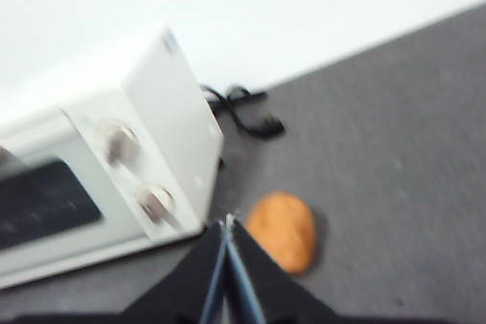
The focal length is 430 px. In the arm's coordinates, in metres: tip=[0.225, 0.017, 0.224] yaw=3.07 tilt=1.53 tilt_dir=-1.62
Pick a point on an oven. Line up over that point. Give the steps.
Oven: pixel (61, 187)
Where the gripper would land: below the image
Error right in the image ≈ -0.215 m
Error up in the image ≈ 0.283 m
Image right, in the arm's axes = (cos(yaw), sin(yaw)) = (cos(3.07), sin(3.07)) = (-0.997, 0.072)
Image up, in the arm's axes = (-sin(yaw), cos(yaw)) = (-0.072, -0.997)
Move = error right × image right + error up × image up = -0.215 × (-0.997, 0.072) + 0.283 × (-0.072, -0.997) = (0.194, -0.298) m
Target = tip + move = (0.225, 0.017) + (0.194, -0.298) = (0.419, -0.281) m
Distance to move = √(0.194² + (-0.298)²) = 0.356 m
Lined up already (within 0.02 m)? 0.356 ≥ 0.02, so no
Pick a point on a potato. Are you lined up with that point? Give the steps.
Potato: pixel (288, 232)
Where the gripper would land: below the image
Error right in the image ≈ -0.001 m
Error up in the image ≈ 0.199 m
Image right, in the arm's axes = (cos(yaw), sin(yaw)) = (cos(3.07), sin(3.07)) = (-0.997, 0.072)
Image up, in the arm's axes = (-sin(yaw), cos(yaw)) = (-0.072, -0.997)
Move = error right × image right + error up × image up = -0.001 × (-0.997, 0.072) + 0.199 × (-0.072, -0.997) = (-0.013, -0.198) m
Target = tip + move = (0.225, 0.017) + (-0.013, -0.198) = (0.212, -0.181) m
Distance to move = √((-0.013)² + (-0.198)²) = 0.198 m
Lined up (within 0.02 m)? 0.198 ≥ 0.02, so no
